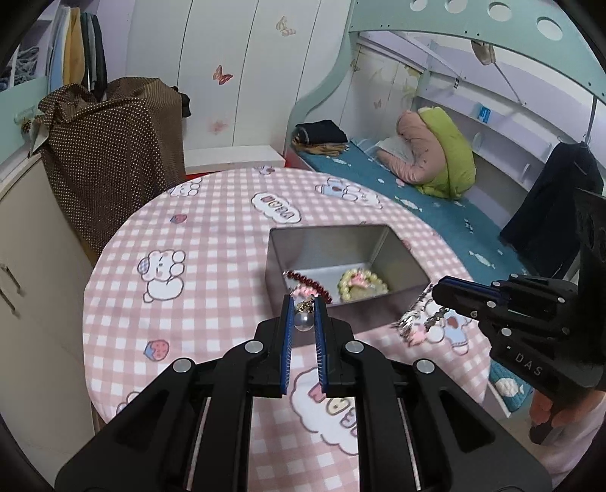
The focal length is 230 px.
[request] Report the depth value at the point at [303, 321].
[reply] 118 millimeters
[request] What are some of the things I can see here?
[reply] Black grippers, beaded jewelry, a grey box, a checked tablecloth, a bed, pillows and clothes.
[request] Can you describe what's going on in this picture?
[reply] Black gripper jaws hold a piece of jewelry over an open grey box on a table with a pink and white checked cloth. Another black gripper, held by a person, reaches in from the right with more jewelry. Behind the table is a bunk bed with teal bedding, and clothes hang around the room.
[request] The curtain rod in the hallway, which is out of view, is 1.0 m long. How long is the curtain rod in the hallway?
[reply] The curtain rod in the hallway is 1.0 m long.
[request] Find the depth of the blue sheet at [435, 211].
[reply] 1162 millimeters
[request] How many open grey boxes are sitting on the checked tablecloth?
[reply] There is one open grey box on the tablecloth.
